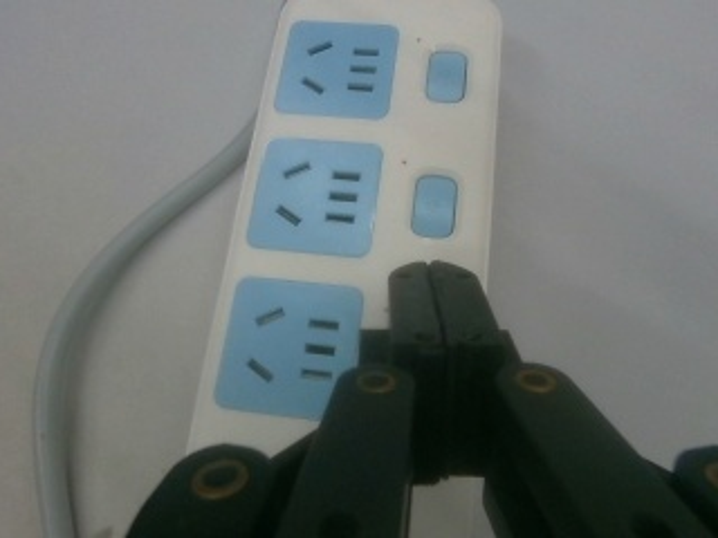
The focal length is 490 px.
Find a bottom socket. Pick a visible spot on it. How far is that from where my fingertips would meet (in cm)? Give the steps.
Where the fingertips would meet: pixel (423, 306), depth ≈ 11.2 cm
Bottom socket: pixel (292, 348), depth ≈ 12.2 cm
Ahead = object depth - fingertip depth = 12.2 - 11.2 = 1.0 cm
Right of the fingertips ≈ -3.2 cm
Down from the fingertips ≈ 1.1 cm
Total distance = sqrt(ahead^2 + right^2 + down^2) = sqrt(1.0^2 + (-3.2)^2 + 1.1^2) = 3.5 cm
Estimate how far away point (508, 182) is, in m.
0.163
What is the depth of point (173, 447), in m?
0.145
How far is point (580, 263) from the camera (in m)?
0.155
